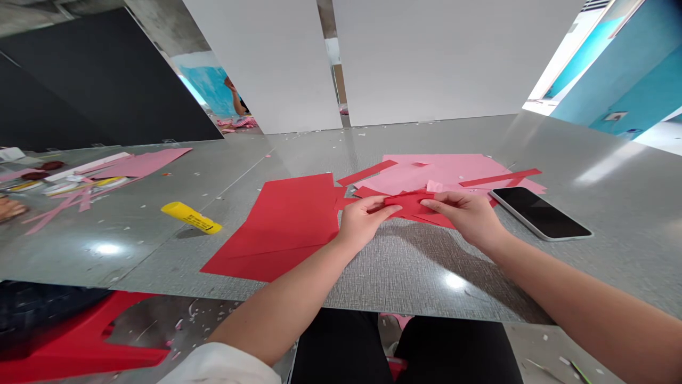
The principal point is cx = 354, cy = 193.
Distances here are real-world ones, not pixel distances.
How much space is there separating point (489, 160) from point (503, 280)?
0.420 metres

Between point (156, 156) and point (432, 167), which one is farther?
point (156, 156)

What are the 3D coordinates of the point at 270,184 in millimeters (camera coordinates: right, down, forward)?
(-252, -35, 504)

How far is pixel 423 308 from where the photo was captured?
0.713 ft

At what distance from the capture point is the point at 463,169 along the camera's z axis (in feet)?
1.501

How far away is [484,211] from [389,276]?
18.1 centimetres

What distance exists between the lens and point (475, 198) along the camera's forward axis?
21.9 centimetres

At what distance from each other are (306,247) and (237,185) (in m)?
0.386

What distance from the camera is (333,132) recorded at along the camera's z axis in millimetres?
848

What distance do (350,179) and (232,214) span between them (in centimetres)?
32.2

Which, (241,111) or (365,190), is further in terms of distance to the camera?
(241,111)

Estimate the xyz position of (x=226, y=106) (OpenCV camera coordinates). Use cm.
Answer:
(-328.2, -293.9, 430.2)

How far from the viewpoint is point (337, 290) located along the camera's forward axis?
24.4 centimetres

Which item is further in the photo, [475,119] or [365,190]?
[475,119]

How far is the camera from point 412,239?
30.1cm

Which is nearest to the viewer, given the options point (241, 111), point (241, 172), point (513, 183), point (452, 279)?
point (452, 279)

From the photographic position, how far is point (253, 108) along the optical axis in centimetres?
81.3

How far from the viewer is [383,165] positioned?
52.1 centimetres

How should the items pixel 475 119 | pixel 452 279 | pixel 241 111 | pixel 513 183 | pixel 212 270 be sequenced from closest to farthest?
pixel 452 279 → pixel 212 270 → pixel 513 183 → pixel 475 119 → pixel 241 111

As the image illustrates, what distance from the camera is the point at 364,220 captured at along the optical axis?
23.4 centimetres

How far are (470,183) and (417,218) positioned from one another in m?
0.195

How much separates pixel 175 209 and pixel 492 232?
0.497 meters

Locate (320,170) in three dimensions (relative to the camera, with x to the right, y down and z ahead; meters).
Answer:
(-0.109, -0.095, 0.538)
